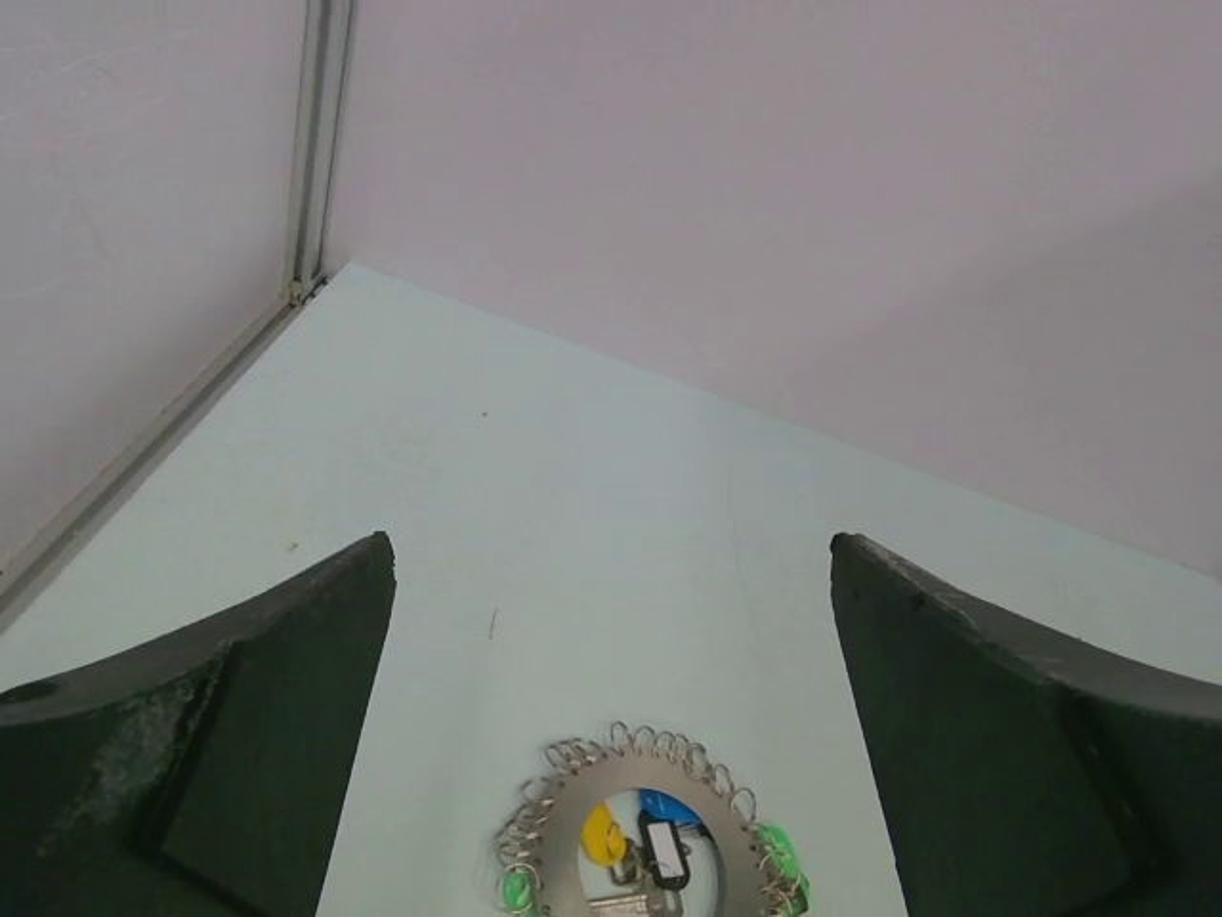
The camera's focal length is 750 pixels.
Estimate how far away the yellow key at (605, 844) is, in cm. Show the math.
Physical span ~ 2.8 cm
Opposite edges: (588, 816), (616, 861)
Span in the image = sqrt((616 - 588)**2 + (861 - 816)**2) = 53 px
Depth = focal length * physical span / span in the image = 750 * 2.8 / 53 = 39.6 cm
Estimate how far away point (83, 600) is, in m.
0.409
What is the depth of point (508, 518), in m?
0.570
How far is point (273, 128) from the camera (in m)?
0.604
